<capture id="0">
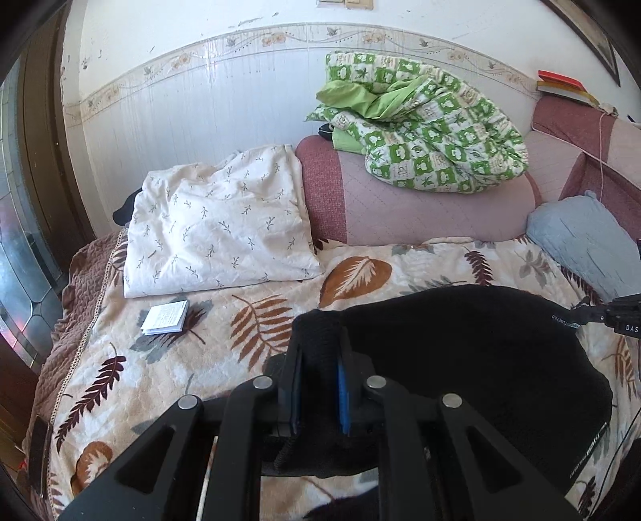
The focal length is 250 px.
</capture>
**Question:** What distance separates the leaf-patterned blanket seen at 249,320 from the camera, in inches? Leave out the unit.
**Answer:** 14.1

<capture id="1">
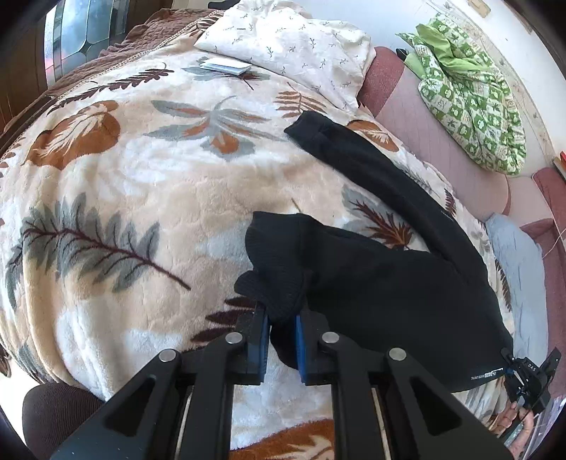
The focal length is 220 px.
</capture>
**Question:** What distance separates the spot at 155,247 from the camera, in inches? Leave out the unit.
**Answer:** 5.3

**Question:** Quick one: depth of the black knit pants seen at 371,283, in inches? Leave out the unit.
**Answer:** 6.6

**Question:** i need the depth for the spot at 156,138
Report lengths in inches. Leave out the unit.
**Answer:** 7.1

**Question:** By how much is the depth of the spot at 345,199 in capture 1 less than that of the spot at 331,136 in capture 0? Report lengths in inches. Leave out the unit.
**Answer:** 12.7

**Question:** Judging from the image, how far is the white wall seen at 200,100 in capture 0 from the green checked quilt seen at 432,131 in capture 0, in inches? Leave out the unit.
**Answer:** 25.9

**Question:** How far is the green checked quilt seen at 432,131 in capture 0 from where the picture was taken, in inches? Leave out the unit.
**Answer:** 16.2

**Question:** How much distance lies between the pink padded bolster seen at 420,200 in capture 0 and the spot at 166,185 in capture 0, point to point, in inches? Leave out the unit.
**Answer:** 22.2

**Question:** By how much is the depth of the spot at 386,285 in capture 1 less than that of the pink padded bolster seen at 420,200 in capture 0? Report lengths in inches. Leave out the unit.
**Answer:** 12.9

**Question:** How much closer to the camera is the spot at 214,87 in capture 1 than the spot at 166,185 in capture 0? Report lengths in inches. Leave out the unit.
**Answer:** 7.2

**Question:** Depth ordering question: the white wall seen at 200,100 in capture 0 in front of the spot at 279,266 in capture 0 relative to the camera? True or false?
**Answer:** false

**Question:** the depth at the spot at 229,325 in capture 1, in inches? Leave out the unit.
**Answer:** 5.4

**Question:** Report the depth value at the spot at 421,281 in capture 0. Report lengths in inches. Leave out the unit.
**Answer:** 16.9

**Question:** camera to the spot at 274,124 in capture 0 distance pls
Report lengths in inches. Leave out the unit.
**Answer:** 25.3

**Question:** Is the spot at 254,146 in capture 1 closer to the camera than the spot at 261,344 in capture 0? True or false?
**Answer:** true

